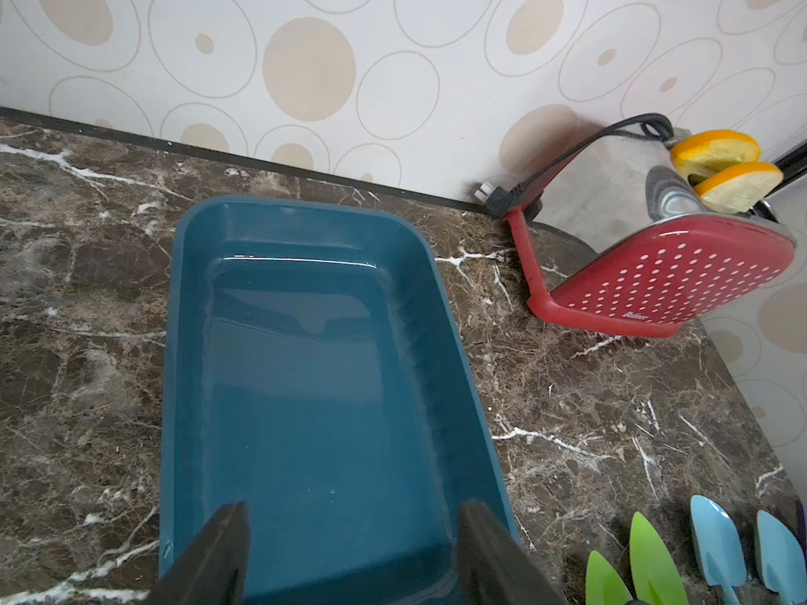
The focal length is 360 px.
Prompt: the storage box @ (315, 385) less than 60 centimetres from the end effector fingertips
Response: Yes

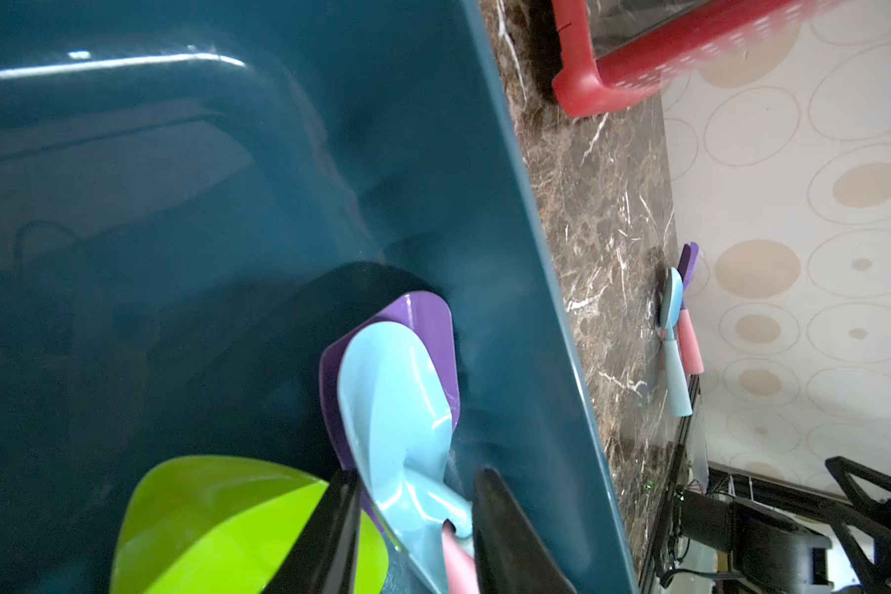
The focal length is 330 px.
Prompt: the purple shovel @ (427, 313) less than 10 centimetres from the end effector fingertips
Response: Yes

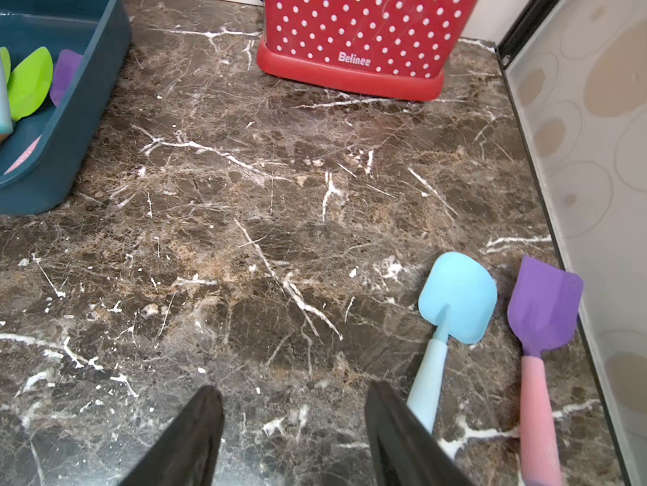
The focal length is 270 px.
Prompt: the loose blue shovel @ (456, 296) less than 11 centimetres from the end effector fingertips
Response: No

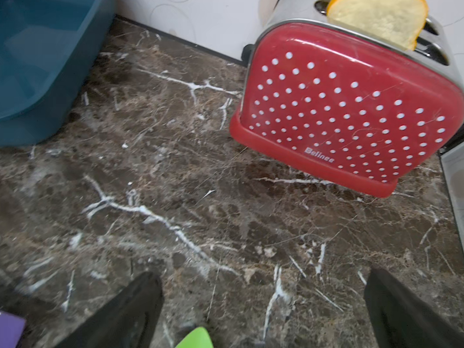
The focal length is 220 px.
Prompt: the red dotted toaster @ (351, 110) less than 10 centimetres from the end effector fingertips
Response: No

